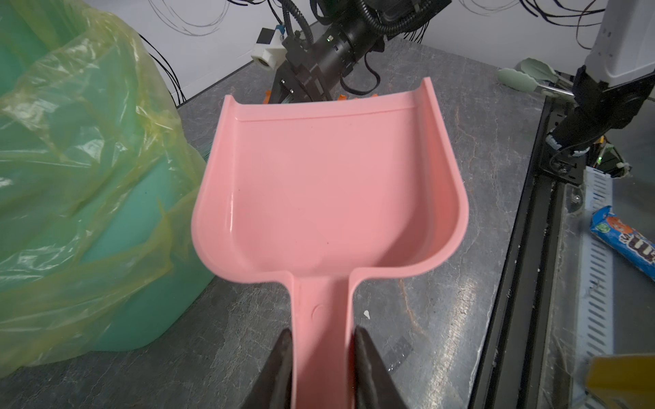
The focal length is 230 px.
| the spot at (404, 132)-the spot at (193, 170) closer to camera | spot at (404, 132) |
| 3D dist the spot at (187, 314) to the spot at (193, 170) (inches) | 8.1 |
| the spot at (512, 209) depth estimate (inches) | 15.4 |
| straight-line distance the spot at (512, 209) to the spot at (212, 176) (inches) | 18.3 |
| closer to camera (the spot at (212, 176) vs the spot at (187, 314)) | spot at (212, 176) |
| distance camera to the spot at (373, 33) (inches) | 11.8 |
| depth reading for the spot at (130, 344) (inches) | 9.8 |
